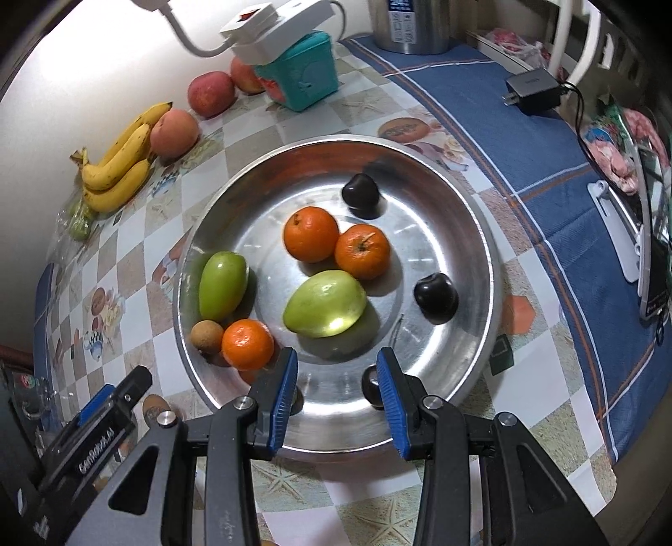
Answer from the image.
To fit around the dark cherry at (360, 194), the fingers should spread 1 in.
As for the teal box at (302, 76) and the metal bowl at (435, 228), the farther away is the teal box.
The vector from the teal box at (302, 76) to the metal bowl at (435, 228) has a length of 8 in.
